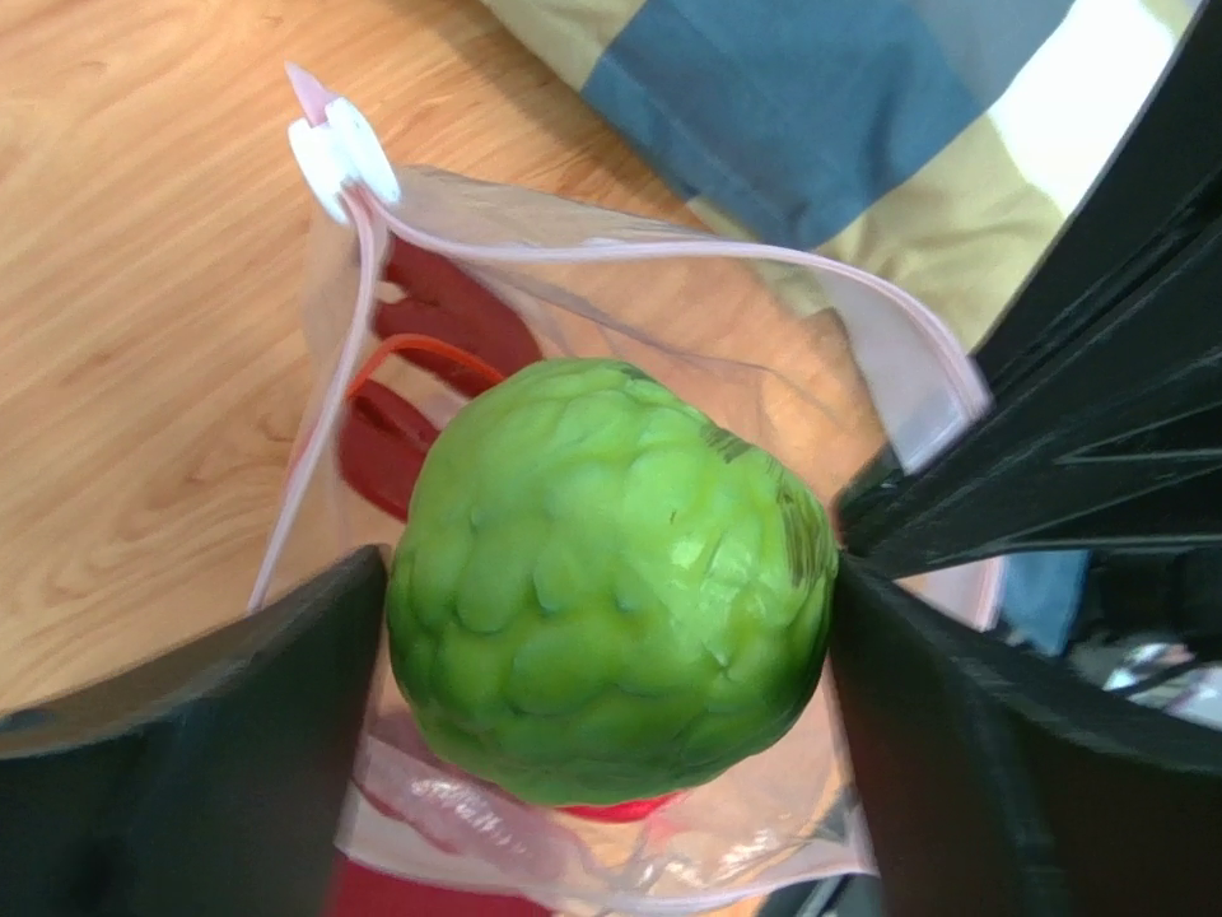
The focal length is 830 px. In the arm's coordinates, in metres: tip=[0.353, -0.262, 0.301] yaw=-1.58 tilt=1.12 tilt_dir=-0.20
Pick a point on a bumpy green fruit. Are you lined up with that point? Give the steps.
Bumpy green fruit: at (614, 564)
Spot straight below the gripper: (606, 571)
Error right in the image ≈ -0.013 m
Error up in the image ≈ -0.002 m
Image right, in the arm's axes = (cos(yaw), sin(yaw)) = (cos(-1.58), sin(-1.58)) = (-0.009, -1.000)
Image up, in the arm's axes = (-sin(yaw), cos(yaw)) = (1.000, -0.009)
Move = error right · image right + error up · image up = -0.013 · (-0.009, -1.000) + (-0.002) · (1.000, -0.009) = (-0.002, 0.013) m
New position = tip + move = (0.353, -0.262) + (-0.002, 0.013) = (0.351, -0.249) m
Distance to move = √((-0.002)² + 0.013²) = 0.013 m
Lined up (within 0.02 m)? 0.013 < 0.02, so yes
